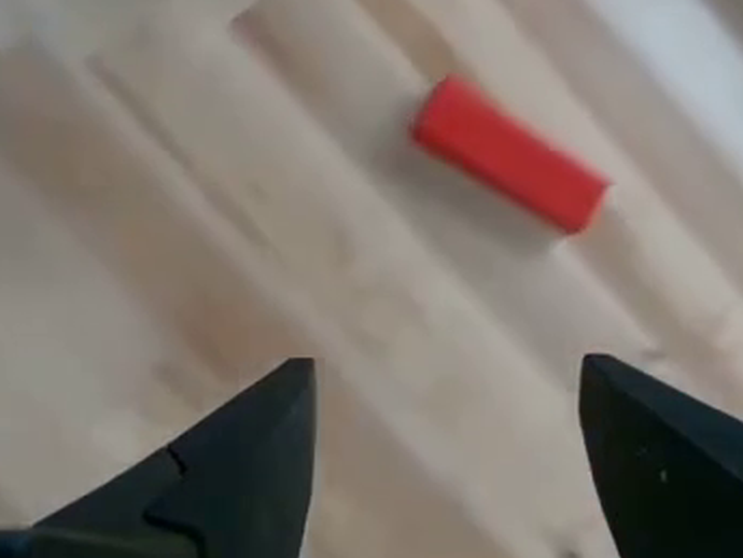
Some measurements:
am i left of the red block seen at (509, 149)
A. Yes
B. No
A
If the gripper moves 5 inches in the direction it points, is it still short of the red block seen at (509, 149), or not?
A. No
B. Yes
B
